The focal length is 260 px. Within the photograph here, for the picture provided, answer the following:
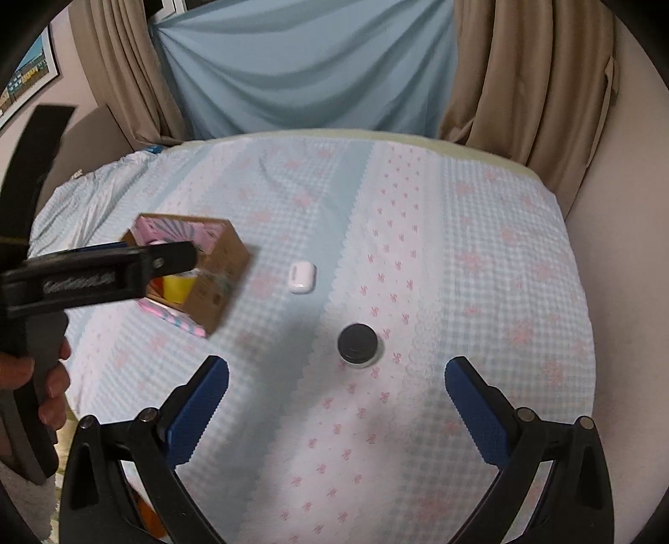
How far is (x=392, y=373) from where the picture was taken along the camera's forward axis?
1.013 feet

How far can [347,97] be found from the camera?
75.0 cm

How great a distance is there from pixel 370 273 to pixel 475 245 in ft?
0.640

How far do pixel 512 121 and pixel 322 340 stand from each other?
0.729 metres

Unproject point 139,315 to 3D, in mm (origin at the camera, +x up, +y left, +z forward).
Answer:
(-65, 389, 408)

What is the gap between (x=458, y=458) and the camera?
233 mm

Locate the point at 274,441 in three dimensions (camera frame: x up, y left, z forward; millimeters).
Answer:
(-201, 74, 276)

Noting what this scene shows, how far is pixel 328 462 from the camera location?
25.6 cm

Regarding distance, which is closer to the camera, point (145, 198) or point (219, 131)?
point (145, 198)

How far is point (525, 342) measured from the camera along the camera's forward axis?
0.293 metres

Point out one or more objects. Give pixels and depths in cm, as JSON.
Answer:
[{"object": "white earbud case", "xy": [301, 277], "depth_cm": 39.6}, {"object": "small black-lidded jar", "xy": [358, 344], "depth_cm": 30.0}]

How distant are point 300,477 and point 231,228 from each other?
0.366 metres

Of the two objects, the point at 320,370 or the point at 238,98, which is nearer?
the point at 320,370

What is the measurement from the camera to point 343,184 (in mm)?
514

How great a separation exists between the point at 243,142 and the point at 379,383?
0.781 metres

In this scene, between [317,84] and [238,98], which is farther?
[238,98]

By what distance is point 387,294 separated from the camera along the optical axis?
0.370 m

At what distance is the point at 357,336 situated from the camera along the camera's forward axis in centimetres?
30.6
